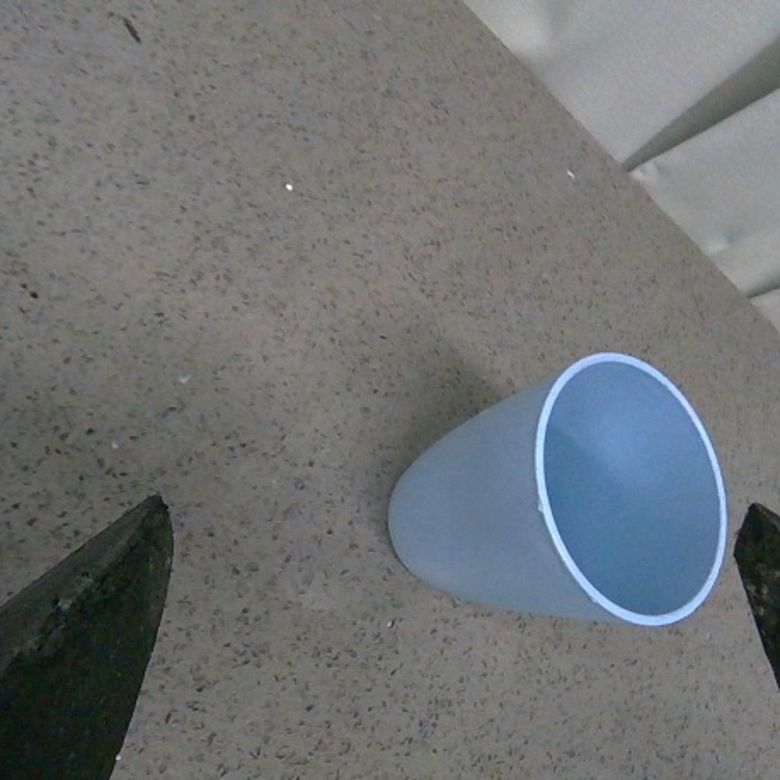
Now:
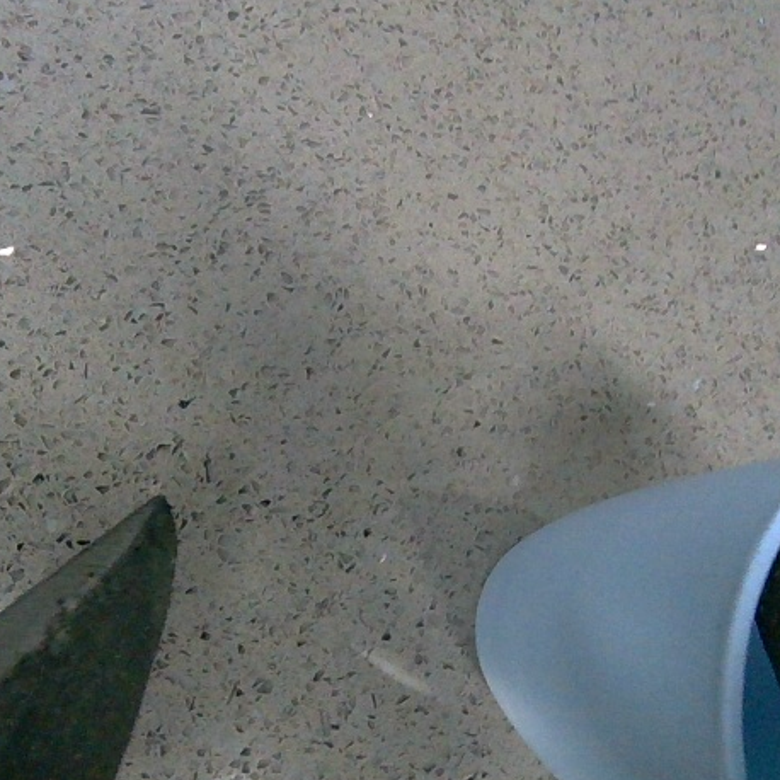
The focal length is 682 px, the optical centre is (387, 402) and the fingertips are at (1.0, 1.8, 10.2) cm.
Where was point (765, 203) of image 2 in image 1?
[545, 247]
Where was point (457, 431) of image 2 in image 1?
[363, 396]
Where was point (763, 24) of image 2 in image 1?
[535, 130]
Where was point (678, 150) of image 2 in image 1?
[489, 212]
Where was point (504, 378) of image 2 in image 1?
[390, 361]
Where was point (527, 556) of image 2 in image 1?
[415, 473]
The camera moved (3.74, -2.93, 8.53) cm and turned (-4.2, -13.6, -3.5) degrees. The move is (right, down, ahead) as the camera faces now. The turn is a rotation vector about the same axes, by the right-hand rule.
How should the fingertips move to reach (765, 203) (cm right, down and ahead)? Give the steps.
Match in image 1: (545, 247)
Lens distortion: small, but the parallax is too slight for a reliable depth
Depth ≈ 24.1 cm
Right of the camera ≈ 13.5 cm
Down from the camera ≈ -7.1 cm
Offset = (right, down, depth) - fingertips = (13.5, -7.1, 24.1) - (1.0, 1.8, 10.2) = (12.5, -8.9, 13.9) cm
Between the fingers? no
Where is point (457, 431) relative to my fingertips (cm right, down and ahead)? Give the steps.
Match in image 1: (363, 396)
Lens distortion: small
Corrected for the turn = (363, 396) rotated by (4.2, 13.6, 3.5) degrees = (529, 349)
Parallax in y = 349 - 431 = -82 px
Pixels from centre = 349 - 402 = -53 px
Depth = (focal length × move down - pixels from centre × move ahead) / parallax = (682 × (-2.93) - (-53) × 8.53) / (-82) = (-1998.26 - (-452.09)) / (-82) = -1546.17 / (-82) = 18.9 cm
Right of the camera = (x - centre x) × depth / focal length = (457 - 387) × 18.9 / 682 = 1.9 cm
Down from the camera = (y - centre y) × depth / focal length = (431 - 402) × 18.9 / 682 = 0.8 cm
Offset = (right, down, depth) - fingertips = (1.9, 0.8, 18.9) - (1.0, 1.8, 10.2) = (0.9, -1.0, 8.7) cm
Between the fingers? no
